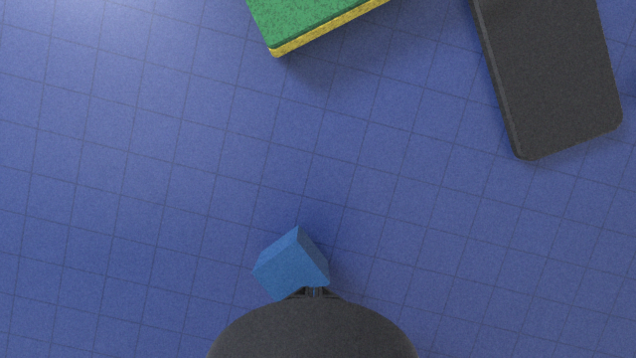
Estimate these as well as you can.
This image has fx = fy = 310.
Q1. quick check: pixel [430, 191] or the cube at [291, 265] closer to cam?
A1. The cube at [291, 265], by the look of it.

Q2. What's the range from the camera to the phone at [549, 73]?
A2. About 7.4 in from the camera.

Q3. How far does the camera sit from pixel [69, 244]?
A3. I'd estimate 8.1 in.

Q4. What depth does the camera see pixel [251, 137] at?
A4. Its depth is about 7.8 in.

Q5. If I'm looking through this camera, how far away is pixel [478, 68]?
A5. 7.7 in from the camera.

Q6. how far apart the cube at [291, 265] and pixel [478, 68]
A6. Around 6.5 in.

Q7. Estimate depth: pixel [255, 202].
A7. 8.0 in from the camera.

